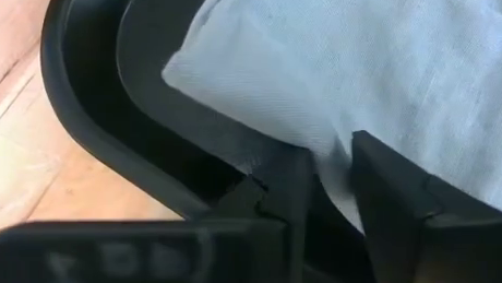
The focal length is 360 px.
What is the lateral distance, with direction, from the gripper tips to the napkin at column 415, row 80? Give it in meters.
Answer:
Right 0.035 meters.
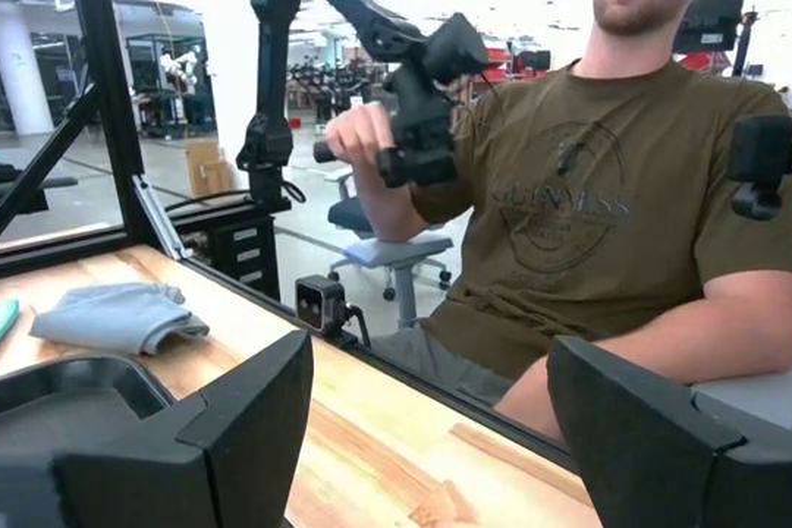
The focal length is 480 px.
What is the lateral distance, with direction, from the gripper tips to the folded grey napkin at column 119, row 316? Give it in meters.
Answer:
Left 0.267 meters.
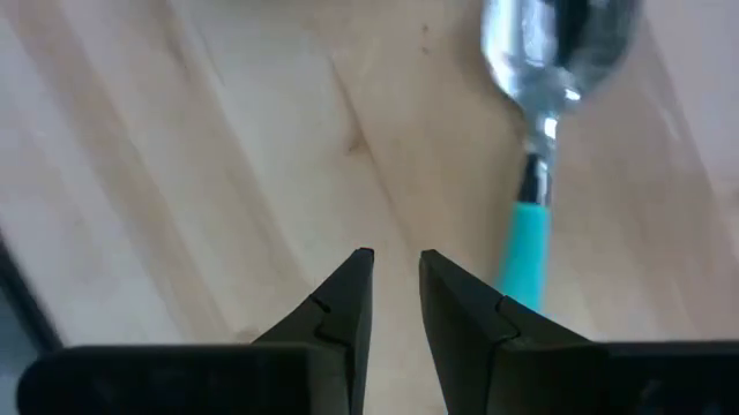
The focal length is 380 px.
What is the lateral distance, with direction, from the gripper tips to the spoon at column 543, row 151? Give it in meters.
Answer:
Right 0.044 meters.
